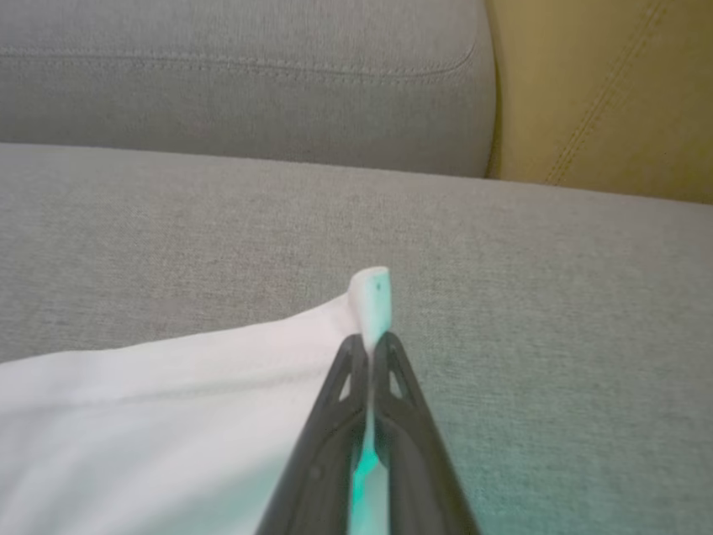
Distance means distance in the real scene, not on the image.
The spot at pixel (x=284, y=29) lies at a distance from the spot at pixel (x=537, y=274) of about 10.3 inches.
Measured from the camera, the spot at pixel (x=284, y=29) is 12.4 inches away.
From the camera, the spot at pixel (x=155, y=60) is more distant than the spot at pixel (x=455, y=195) by 4.5 inches.
